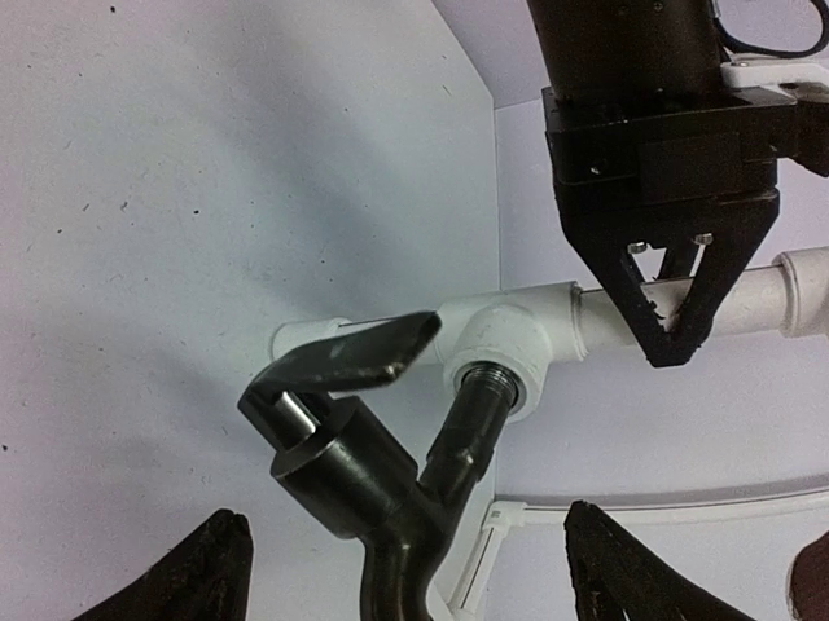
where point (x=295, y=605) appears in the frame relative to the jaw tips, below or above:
below
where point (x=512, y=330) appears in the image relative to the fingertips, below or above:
above
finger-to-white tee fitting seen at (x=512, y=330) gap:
9 cm
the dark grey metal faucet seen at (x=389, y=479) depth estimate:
10 cm
